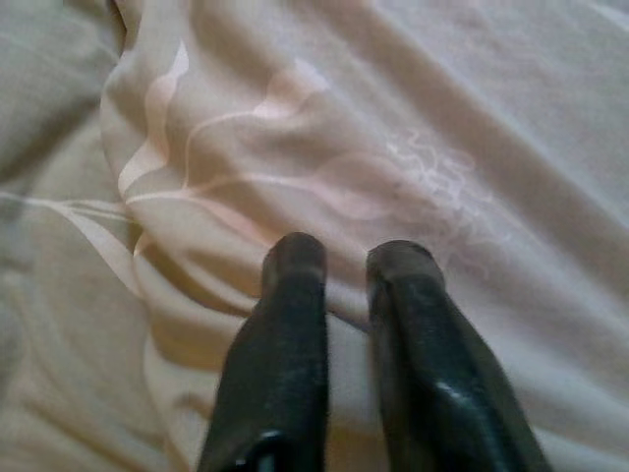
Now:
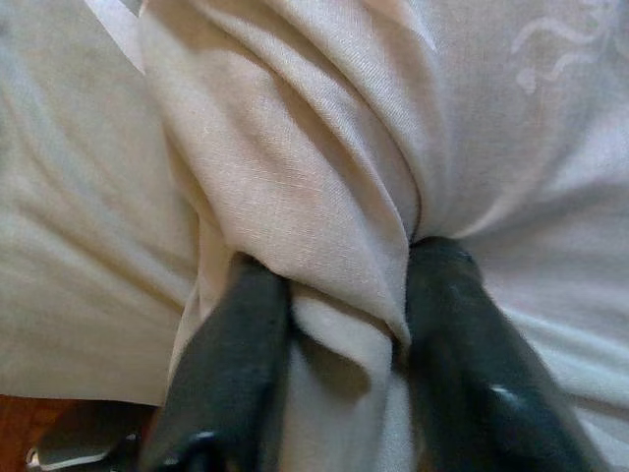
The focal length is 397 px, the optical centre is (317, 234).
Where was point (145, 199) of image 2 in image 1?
[131, 389]
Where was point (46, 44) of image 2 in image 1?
[60, 276]
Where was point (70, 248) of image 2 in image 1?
[64, 436]
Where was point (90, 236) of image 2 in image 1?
[83, 424]
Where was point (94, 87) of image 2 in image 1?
[95, 304]
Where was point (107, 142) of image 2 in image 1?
[102, 346]
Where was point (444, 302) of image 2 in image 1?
on the gripper
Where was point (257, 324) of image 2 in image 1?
on the gripper
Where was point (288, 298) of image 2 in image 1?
on the gripper
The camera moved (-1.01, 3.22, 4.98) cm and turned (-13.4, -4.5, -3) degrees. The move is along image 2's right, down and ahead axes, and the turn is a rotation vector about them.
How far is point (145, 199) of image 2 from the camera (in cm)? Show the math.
Match in image 1: (131, 389)
Lens distortion: small
Corrected for the turn = (131, 389) rotated by (13.4, 4.5, 3) degrees = (172, 278)
Disparity in y = 278 - 199 = 79 px
Pixels from centre = 278 - 234 = 44 px
Depth = (focal length * move down - pixels from centre * move ahead) / disparity = (397 * 3.22 - 44 * 4.98) / 79 = (1278.34 - 219.12) / 79 = 1059.22 / 79 = 13.4 cm
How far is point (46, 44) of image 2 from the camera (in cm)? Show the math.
Match in image 1: (60, 276)
Lens distortion: small
Corrected for the turn = (60, 276) rotated by (13.4, 4.5, 3) degrees = (101, 171)
Disparity in y = 171 - 44 = 127 px
Pixels from centre = 171 - 234 = -63 px
Depth = (focal length * move down - pixels from centre * move ahead) / disparity = (397 * 3.22 - (-63) * 4.98) / 127 = (1278.34 - (-313.74)) / 127 = 1592.08 / 127 = 12.5 cm
